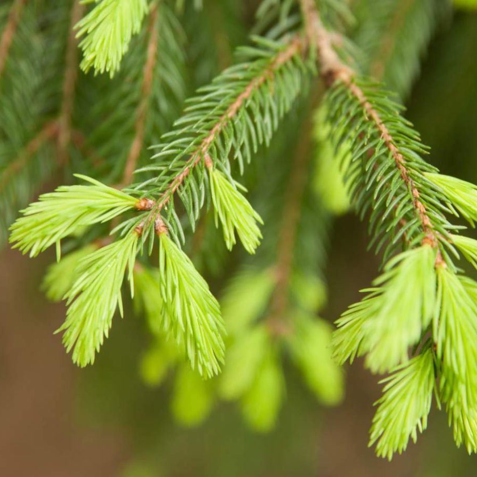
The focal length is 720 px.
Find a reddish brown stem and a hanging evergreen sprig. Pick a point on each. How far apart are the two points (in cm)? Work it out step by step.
Reddish brown stem: pixel (289, 233), depth ≈ 32.6 cm
Hanging evergreen sprig: pixel (224, 131), depth ≈ 21.5 cm
Gap in the image plane ≈ 3.9 cm
Depth gap = 32.6 - 21.5 = 11.1 cm
Straight-line distance = sqrt(gap in the image plane^2 + depth gap^2) = sqrt(3.9^2 + 11.1^2) = 11.8 cm
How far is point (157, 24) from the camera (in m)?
0.255
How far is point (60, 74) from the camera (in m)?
0.276
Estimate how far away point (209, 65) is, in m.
0.306
